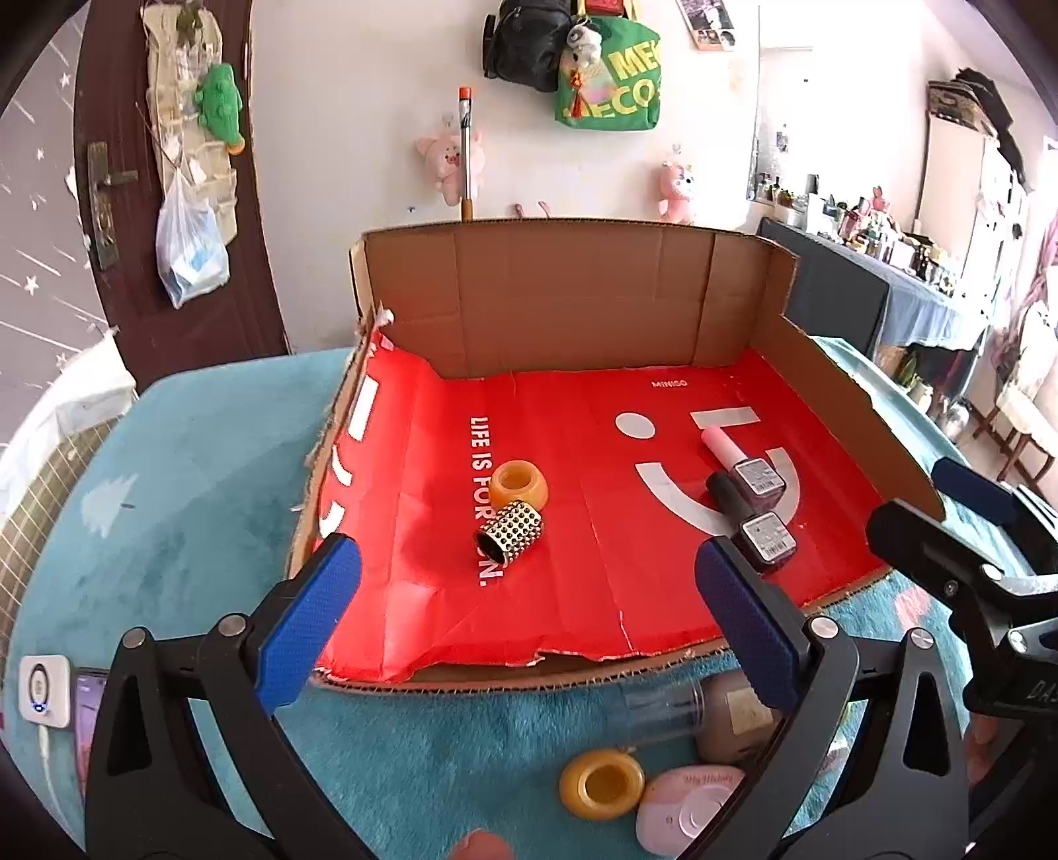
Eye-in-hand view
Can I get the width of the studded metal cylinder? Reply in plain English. About 0.024 metres, judging by the image.
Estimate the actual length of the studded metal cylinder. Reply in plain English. My estimate is 0.037 metres.
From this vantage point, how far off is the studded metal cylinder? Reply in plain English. Maybe 0.209 metres.
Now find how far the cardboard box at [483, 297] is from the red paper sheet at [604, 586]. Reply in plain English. That's roughly 0.228 metres.
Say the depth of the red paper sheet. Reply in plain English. 0.204 metres from the camera.
